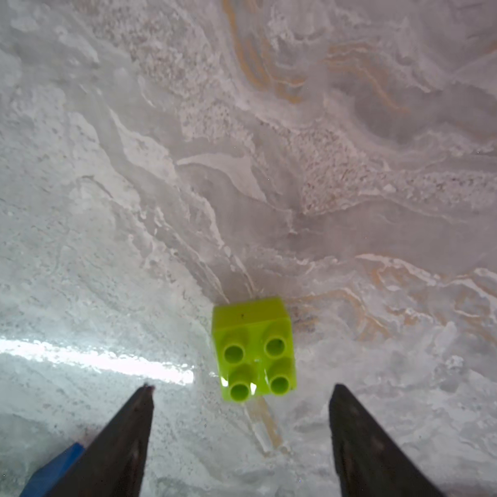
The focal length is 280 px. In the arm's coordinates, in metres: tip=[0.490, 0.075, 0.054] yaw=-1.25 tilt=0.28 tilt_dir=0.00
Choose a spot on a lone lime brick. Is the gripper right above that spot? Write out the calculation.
Lone lime brick: at (252, 343)
Going straight down, the gripper lands at: (235, 373)
Offset right in the image ≈ 0.007 m
Offset up in the image ≈ 0.009 m
Image right, in the arm's axes = (cos(yaw), sin(yaw)) = (cos(-1.25), sin(-1.25)) = (0.315, -0.949)
Image up, in the arm's axes = (-sin(yaw), cos(yaw)) = (0.949, 0.315)
Move = offset right × image right + offset up × image up = 0.007 × (0.315, -0.949) + 0.009 × (0.949, 0.315) = (0.011, -0.004) m
New position = tip + move = (0.490, 0.075) + (0.011, -0.004) = (0.501, 0.071) m
Length of the move = √(0.011² + (-0.004)²) = 0.012 m
Lined up (within 0.02 m)? 0.012 < 0.02, so yes
